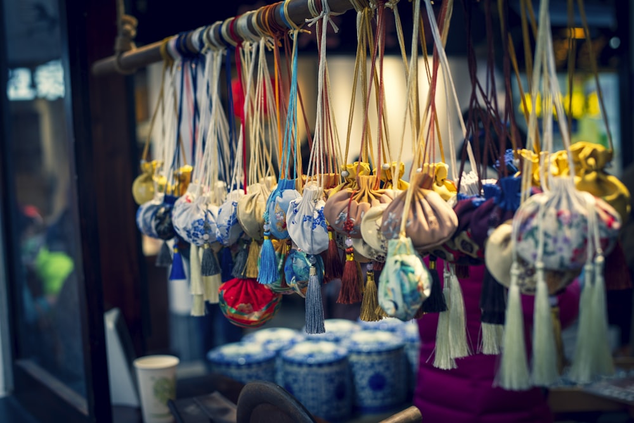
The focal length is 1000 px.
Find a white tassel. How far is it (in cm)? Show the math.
Location: (514, 343)
Edges: (513, 390), (514, 262)
Span in pixels = sqrt((514 - 513)**2 + (390 - 262)**2) = 128 px
Actual span ~ 11.5 cm
Depth = focal length * actual span / span in pixels = 1000 * 11.5 / 128 = 89.8 cm
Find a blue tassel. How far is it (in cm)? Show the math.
Location: (314, 304)
Edges: (312, 257), (315, 333)
Span in pixels = sqrt((315 - 312)**2 + (333 - 257)**2) = 76 px
Actual span ~ 8.5 cm
Depth = focal length * actual span / span in pixels = 1000 * 8.5 / 76 = 111.8 cm
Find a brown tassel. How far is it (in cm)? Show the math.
Location: (350, 280)
Edges: (347, 240), (349, 303)
Span in pixels = sqrt((349 - 347)**2 + (303 - 240)**2) = 63 px
Actual span ~ 6.9 cm
Depth = focal length * actual span / span in pixels = 1000 * 6.9 / 63 = 109.5 cm
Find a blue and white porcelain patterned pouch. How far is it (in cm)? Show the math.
Location: (403, 280)
Edges: (402, 320), (404, 237)
Span in pixels = sqrt((404 - 402)**2 + (320 - 237)**2) = 83 px
Actual span ~ 8.0 cm
Depth = focal length * actual span / span in pixels = 1000 * 8.0 / 83 = 96.4 cm
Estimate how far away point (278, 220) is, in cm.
115.6
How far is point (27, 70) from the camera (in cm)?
190.4
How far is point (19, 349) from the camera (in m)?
2.068
